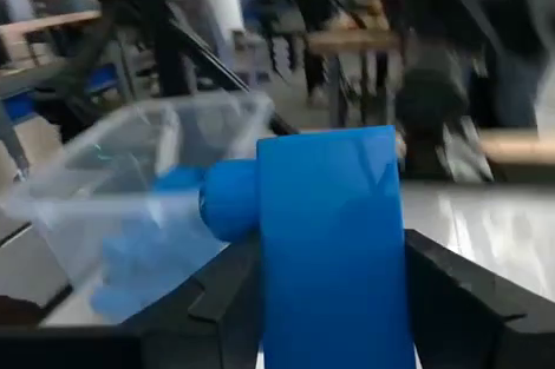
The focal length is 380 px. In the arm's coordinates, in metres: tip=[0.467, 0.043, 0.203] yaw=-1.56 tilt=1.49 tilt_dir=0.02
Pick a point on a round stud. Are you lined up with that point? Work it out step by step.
Round stud: pixel (224, 201)
Going straight down, the gripper lands at: (326, 251)
Gap right in the image ~ -0.027 m
Gap up in the image ~ 0.003 m
Image right, in the arm's axes = (cos(yaw), sin(yaw)) = (cos(-1.56), sin(-1.56)) = (0.011, -1.000)
Image up, in the arm's axes = (-sin(yaw), cos(yaw)) = (1.000, 0.011)
Move = gap right * image right + gap up * image up = -0.027 * (0.011, -1.000) + 0.003 * (1.000, 0.011) = (0.003, 0.027) m
Target = tip + move = (0.467, 0.043) + (0.003, 0.027) = (0.470, 0.070) m
Distance to move = sqrt(0.003**2 + 0.027**2) = 0.027 m
Lined up (within 0.02 m)? 0.027 >= 0.02, so no
